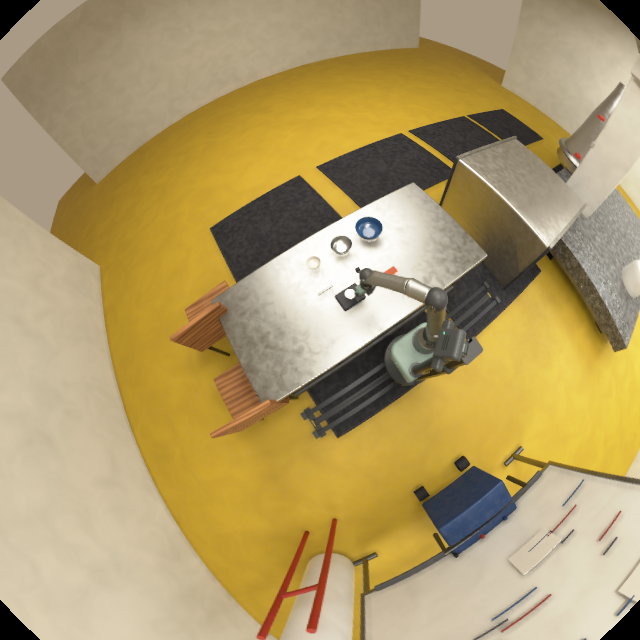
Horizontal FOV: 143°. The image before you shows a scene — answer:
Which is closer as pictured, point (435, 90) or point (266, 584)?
point (266, 584)

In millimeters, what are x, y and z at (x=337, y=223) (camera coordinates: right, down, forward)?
(126, -693, 1748)

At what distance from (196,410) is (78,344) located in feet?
5.790

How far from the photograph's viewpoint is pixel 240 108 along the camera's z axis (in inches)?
156.20

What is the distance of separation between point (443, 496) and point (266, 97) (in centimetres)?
701.0

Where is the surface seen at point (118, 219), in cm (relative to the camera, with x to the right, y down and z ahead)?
(-370.2, -184.7, 342.4)

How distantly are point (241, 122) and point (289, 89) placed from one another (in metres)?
1.576

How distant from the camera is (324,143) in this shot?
10.320 ft

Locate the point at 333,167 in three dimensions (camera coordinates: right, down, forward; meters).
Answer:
(0.176, -1.984, 2.924)

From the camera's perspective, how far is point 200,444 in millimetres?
2148

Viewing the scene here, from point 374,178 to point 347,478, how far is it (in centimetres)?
326.9

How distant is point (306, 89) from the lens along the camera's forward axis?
12.811ft

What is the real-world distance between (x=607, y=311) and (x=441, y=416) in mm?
2318

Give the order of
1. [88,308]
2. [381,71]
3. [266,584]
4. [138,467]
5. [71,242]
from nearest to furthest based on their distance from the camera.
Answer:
[266,584]
[138,467]
[88,308]
[71,242]
[381,71]

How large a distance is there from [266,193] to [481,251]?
2550mm

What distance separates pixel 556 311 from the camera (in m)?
2.033

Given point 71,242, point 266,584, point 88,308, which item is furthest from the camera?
point 71,242

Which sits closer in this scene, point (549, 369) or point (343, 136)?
point (549, 369)

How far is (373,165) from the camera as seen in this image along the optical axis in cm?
286.2

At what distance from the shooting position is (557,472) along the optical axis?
1.022 metres

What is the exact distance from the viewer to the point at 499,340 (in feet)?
6.788

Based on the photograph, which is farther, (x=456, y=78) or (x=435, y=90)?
(x=456, y=78)

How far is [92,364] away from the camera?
86.07 inches
